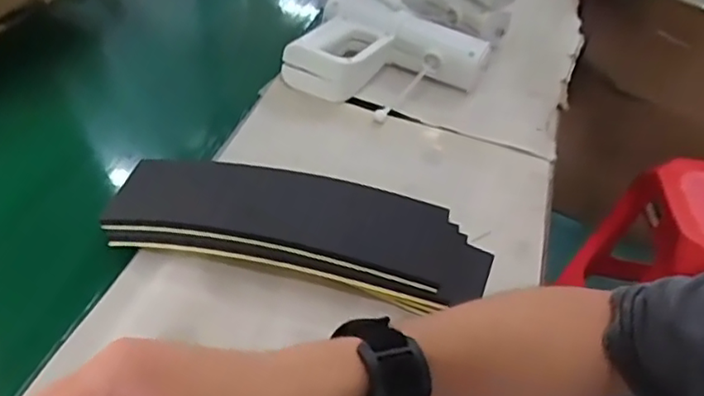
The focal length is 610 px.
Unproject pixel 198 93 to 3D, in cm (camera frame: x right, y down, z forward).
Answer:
(-46.9, -32.1, 185.9)

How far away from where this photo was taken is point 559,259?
1.73 metres

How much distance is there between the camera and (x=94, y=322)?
470mm

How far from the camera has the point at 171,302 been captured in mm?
489

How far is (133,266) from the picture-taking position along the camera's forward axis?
50.6 cm

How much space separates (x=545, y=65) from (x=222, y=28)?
95.6cm

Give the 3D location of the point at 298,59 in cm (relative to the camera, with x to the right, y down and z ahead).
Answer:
(-6.3, -16.1, 71.7)

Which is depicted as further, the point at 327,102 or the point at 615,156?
the point at 615,156

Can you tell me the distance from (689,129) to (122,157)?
5.359ft

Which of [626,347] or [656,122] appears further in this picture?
[656,122]

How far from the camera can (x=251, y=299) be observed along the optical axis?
0.50 m

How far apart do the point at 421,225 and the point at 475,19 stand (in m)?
0.40

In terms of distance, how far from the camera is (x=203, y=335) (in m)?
0.48

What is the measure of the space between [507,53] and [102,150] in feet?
5.04

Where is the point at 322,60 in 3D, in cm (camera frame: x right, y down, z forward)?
(-3.5, -15.6, 70.8)

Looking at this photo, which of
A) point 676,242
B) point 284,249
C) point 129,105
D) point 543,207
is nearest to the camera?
point 284,249

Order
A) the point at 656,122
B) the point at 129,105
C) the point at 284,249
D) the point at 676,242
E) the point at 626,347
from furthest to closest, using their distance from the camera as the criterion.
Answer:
the point at 129,105 > the point at 656,122 > the point at 676,242 > the point at 284,249 > the point at 626,347

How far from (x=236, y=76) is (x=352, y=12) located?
1.02 metres

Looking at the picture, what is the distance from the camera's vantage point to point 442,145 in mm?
723

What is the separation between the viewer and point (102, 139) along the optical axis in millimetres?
1973

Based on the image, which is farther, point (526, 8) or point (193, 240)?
point (526, 8)

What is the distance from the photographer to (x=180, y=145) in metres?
2.06

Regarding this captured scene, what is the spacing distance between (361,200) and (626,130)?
1.00 meters
